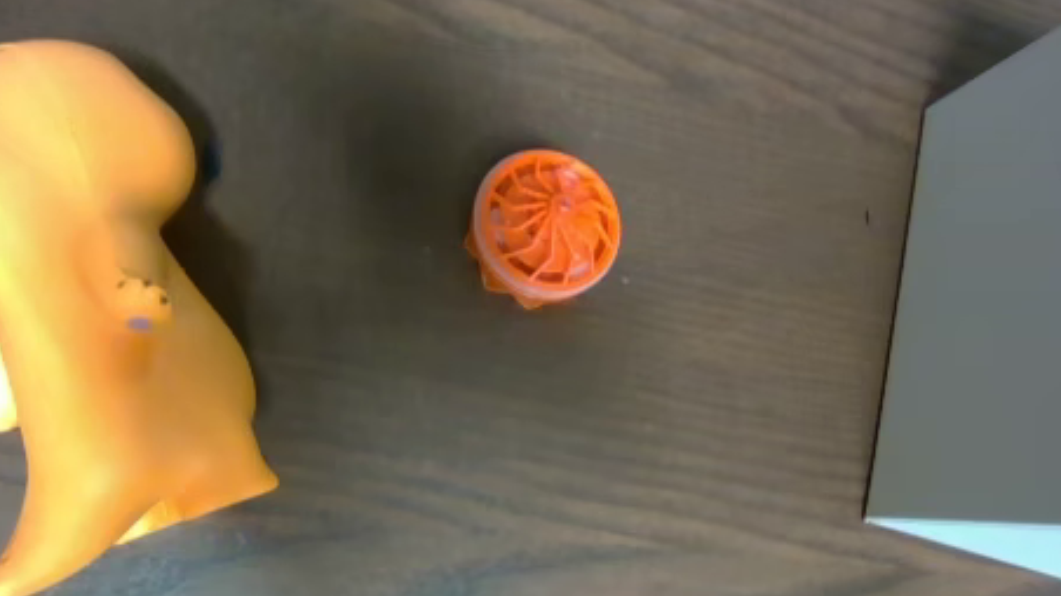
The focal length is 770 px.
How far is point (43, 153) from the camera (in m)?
0.19
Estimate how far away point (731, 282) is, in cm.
30.0
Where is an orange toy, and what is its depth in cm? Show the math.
Position in the image: (45, 163)
Opposite edges: (7, 46), (122, 540)
Size in pixels = sqrt((122 - 7)^2 + (540 - 46)^2) = 507 px
Physical size ≈ 12.9 cm
Distance = focal length * physical size / size in pixels = 770 * 12.9 / 507 = 19.6 cm
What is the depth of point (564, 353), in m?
0.28
